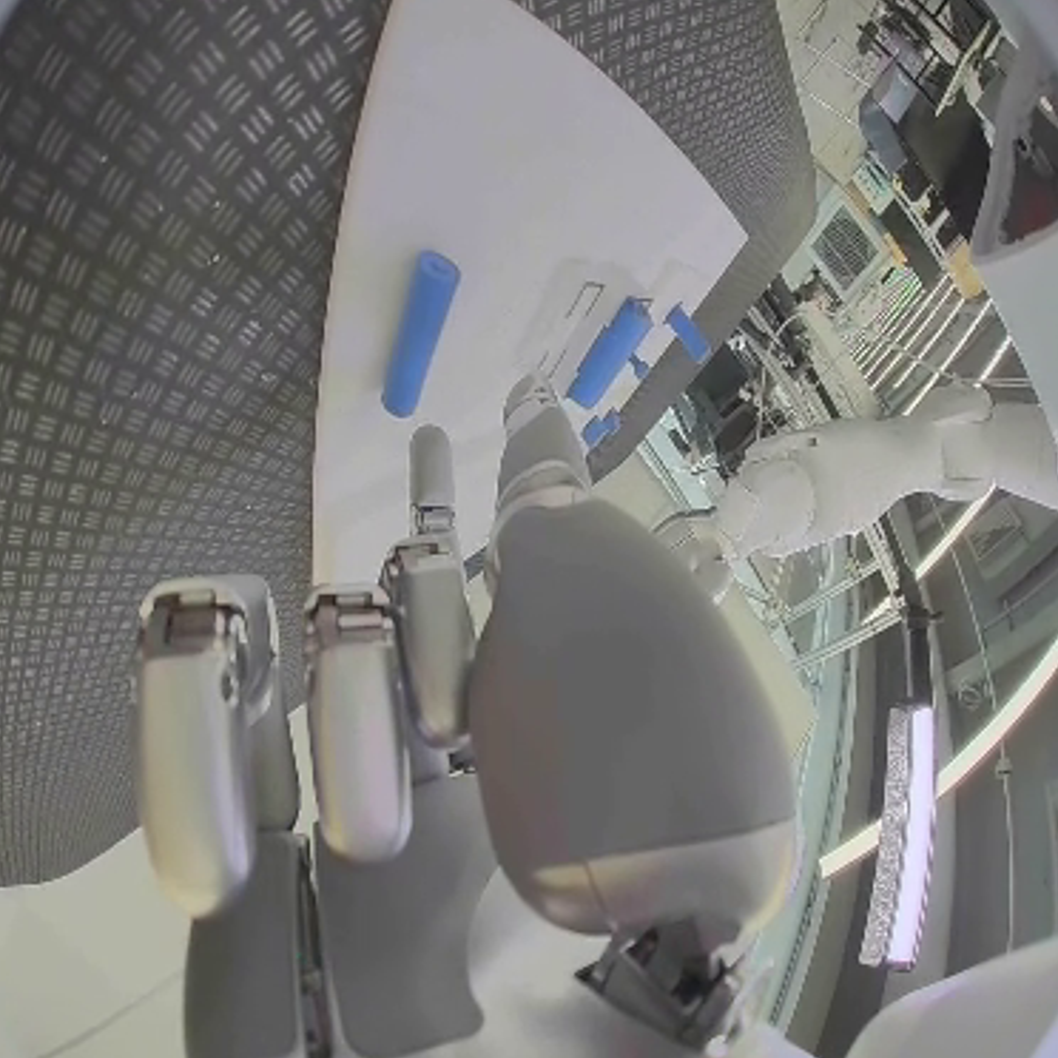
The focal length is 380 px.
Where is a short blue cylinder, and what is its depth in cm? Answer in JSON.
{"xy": [436, 280], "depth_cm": 10.1}
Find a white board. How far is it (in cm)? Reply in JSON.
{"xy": [487, 143], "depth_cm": 8.9}
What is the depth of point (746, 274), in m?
0.373
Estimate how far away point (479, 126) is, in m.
0.084
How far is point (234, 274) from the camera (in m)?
0.073
